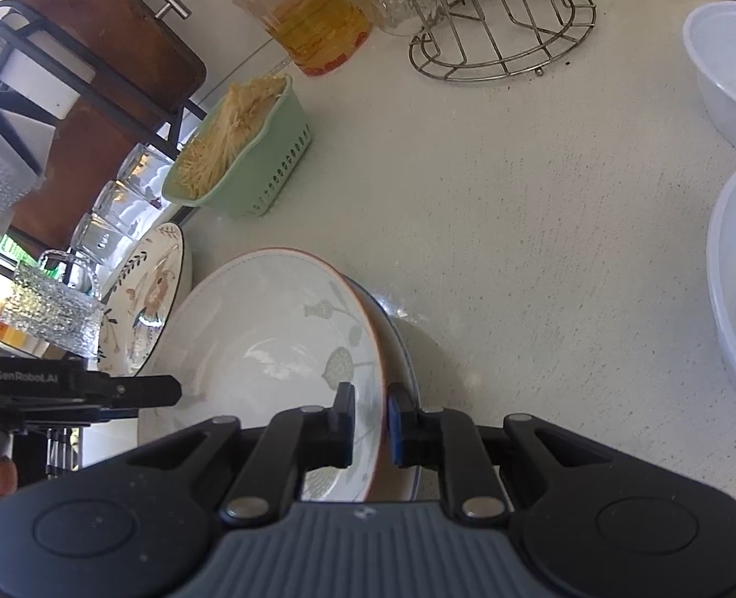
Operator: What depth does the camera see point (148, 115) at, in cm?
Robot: about 38.1cm
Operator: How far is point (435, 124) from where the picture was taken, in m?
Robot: about 0.264m
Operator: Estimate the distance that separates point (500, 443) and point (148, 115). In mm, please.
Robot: about 480mm
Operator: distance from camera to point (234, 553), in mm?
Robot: about 44mm
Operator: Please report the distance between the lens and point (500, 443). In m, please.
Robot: about 0.085m
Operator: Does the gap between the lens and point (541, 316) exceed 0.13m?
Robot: yes
